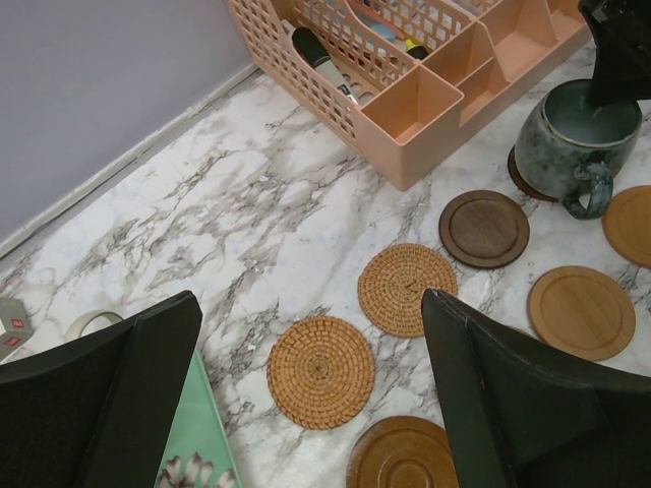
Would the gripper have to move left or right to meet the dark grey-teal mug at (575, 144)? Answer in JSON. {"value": "right"}
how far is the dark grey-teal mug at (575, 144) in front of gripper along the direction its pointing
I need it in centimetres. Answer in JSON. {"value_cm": 19.8}
